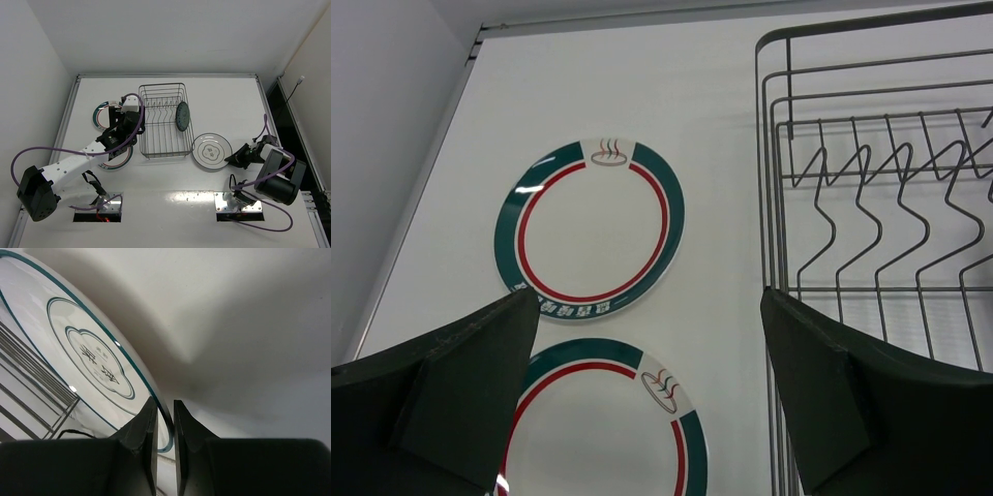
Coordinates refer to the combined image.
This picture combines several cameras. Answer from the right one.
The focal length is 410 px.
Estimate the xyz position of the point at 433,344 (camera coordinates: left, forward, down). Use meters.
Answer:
(0.052, 0.090, 0.022)

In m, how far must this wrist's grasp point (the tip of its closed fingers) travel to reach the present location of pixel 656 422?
0.22

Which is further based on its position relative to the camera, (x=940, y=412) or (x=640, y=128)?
(x=640, y=128)

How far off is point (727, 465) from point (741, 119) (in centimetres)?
33.0

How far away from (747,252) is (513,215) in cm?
24.9

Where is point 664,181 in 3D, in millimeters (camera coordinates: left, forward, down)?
(1, 413, -68)

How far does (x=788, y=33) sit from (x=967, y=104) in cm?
20.4

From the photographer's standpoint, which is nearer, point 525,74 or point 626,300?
point 626,300

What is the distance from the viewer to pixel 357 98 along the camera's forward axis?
0.51m

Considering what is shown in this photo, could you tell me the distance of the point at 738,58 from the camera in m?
0.47

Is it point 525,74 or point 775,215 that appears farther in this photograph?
point 525,74

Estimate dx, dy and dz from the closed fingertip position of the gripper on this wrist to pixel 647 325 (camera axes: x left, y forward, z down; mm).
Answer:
(10, 216, 50)

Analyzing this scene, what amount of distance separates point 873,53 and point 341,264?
2.218 feet

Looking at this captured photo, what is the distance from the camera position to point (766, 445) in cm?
30.9

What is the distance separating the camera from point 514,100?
1.691ft

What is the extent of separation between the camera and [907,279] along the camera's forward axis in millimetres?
336

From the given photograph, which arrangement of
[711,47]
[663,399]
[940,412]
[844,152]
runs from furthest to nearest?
[711,47] → [844,152] → [663,399] → [940,412]

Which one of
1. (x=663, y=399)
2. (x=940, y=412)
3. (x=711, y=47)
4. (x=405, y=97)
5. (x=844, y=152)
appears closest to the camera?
(x=940, y=412)

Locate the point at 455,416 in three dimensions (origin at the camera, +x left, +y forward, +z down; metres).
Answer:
(0.047, 0.090, 0.037)

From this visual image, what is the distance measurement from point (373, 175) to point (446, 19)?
28.1 cm

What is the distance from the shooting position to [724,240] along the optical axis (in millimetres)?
382

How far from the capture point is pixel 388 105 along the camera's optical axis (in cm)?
55.3

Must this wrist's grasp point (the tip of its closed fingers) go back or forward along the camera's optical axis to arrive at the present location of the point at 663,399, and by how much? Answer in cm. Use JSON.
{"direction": "forward", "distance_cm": 18.2}

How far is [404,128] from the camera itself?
22.70 inches

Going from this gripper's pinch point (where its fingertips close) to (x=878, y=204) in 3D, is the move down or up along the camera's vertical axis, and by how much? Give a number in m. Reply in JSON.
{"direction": "up", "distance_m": 0.058}

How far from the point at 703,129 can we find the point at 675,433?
0.988ft

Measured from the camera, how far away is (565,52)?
20.92 inches
